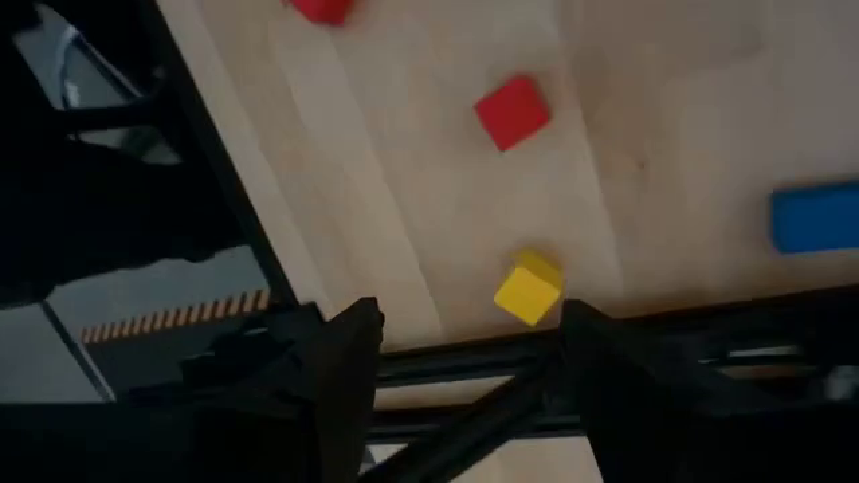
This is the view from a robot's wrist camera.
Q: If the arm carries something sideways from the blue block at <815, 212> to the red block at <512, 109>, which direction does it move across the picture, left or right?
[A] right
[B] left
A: B
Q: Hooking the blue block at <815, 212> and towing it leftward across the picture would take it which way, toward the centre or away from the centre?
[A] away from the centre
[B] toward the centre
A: B
